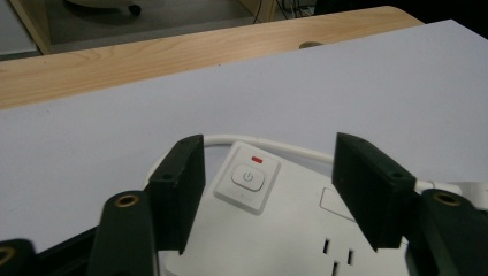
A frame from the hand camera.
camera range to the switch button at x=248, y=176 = 143 mm
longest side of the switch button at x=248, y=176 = 18 mm
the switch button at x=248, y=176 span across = 12 mm
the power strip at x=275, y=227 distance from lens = 129 mm
